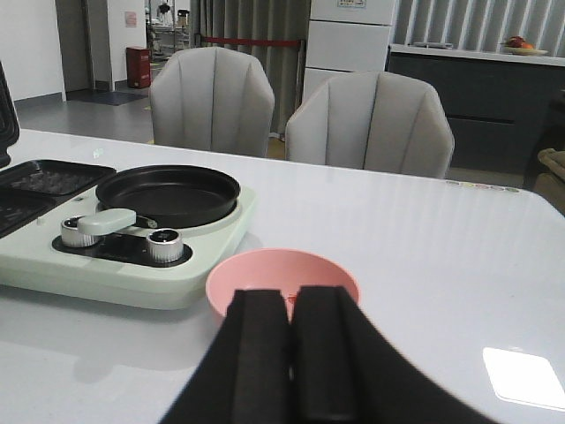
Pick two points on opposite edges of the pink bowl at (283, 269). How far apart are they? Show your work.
Actual size ≈ 13.0 cm
Opposite edges: (205, 284), (354, 280)
Apparent size = √((354 - 205)² + (284 - 280)²) = 149 px
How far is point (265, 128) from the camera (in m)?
1.71
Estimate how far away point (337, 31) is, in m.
3.04
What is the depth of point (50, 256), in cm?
39.0
